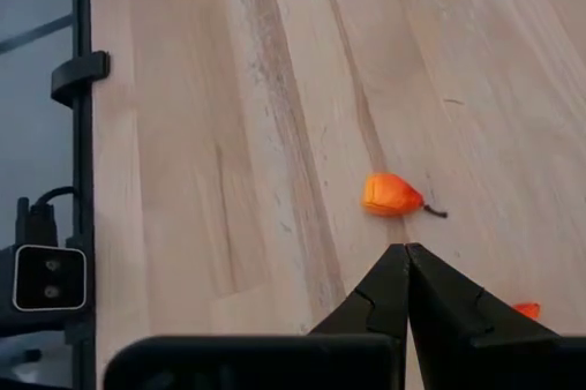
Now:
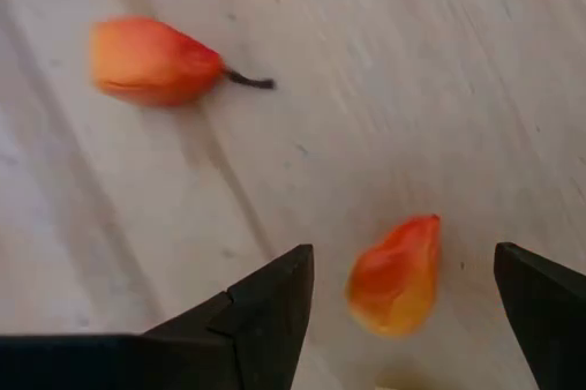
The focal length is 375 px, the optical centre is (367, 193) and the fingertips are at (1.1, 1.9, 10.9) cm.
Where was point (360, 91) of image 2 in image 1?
[496, 228]
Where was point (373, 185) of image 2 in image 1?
[497, 281]
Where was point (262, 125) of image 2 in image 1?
[436, 236]
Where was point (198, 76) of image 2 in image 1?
[411, 205]
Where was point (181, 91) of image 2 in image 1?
[399, 211]
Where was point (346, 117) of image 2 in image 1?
[486, 241]
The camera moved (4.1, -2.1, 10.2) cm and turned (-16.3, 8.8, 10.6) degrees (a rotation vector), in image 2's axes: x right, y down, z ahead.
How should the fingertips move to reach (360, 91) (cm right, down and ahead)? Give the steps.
Same point in image 1: (496, 228)
Lens distortion: small
With the camera's turn undone = (496, 228) rotated by (16.3, -8.8, -10.6) degrees = (431, 103)
Shift in x = 431 - 360 = 71 px
Pixels from centre = 431 - 367 = 64 px
Depth = (focal length * move right - pixels from centre * move ahead) / shift = (375 * 4.1 - 64 * 10.2) / 71 = (1537.5 - 652.8) / 71 = 884.7 / 71 = 12.5 cm
Right of the camera = (x - centre x) * depth / focal length = (360 - 367) * 12.5 / 375 = -0.2 cm
Down from the camera = (y - centre y) * depth / focal length = (91 - 193) * 12.5 / 375 = -3.4 cm
From the fingertips = (right, down, depth) - fingertips = (-0.2, -3.4, 12.5) - (1.1, 1.9, 10.9) = (-1.3, -5.3, 1.6) cm
Between the fingers? no
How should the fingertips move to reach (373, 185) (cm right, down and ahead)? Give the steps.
Same point in image 1: (497, 281)
Lens distortion: small
With the camera's turn undone = (497, 281) rotated by (16.3, -8.8, -10.6) degrees = (437, 153)
Shift in x = 437 - 373 = 64 px
Pixels from centre = 437 - 367 = 70 px
Depth = (focal length * move right - pixels from centre * move ahead) / shift = (375 * 4.1 - 70 * 10.2) / 64 = (1537.5 - 714) / 64 = 823.5 / 64 = 12.9 cm
Right of the camera = (x - centre x) * depth / focal length = (373 - 367) * 12.9 / 375 = 0.2 cm
Down from the camera = (y - centre y) * depth / focal length = (185 - 193) * 12.9 / 375 = -0.3 cm
From the fingertips = (right, down, depth) - fingertips = (0.2, -0.3, 12.9) - (1.1, 1.9, 10.9) = (-0.9, -2.2, 2.0) cm
Between the fingers? no
